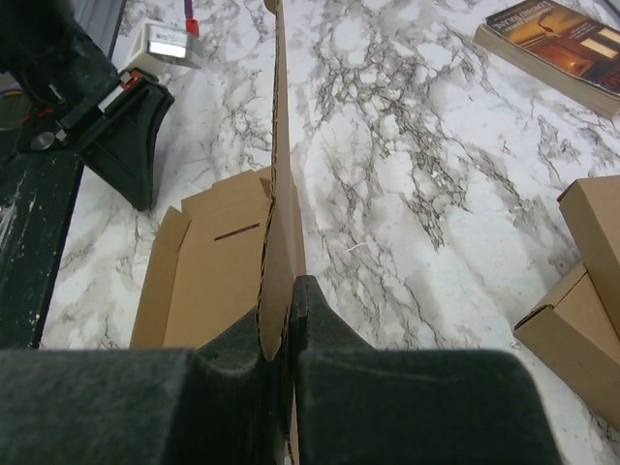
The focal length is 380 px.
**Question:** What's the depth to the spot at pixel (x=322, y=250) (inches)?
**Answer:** 14.5 inches.

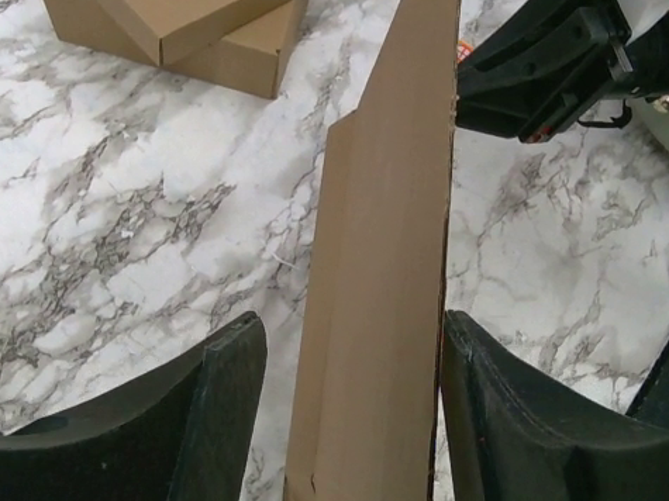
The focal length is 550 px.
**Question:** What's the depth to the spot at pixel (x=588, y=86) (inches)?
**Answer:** 12.5 inches.

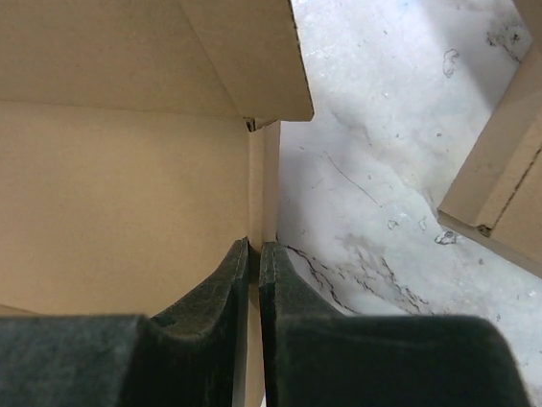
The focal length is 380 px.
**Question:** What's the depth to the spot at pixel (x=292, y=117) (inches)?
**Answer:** 4.7 inches.

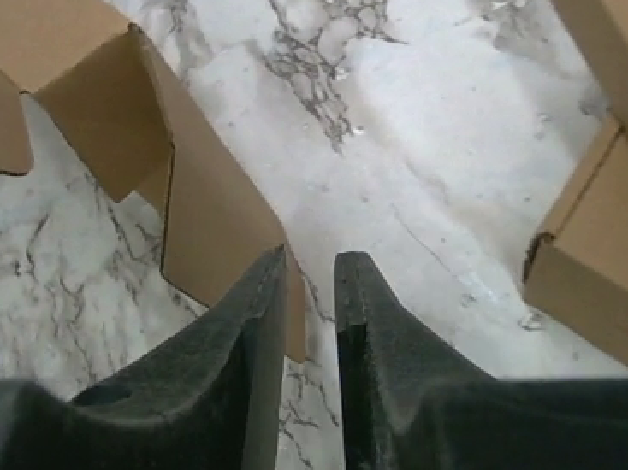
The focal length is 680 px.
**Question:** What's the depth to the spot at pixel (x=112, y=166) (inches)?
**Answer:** 6.9 inches.

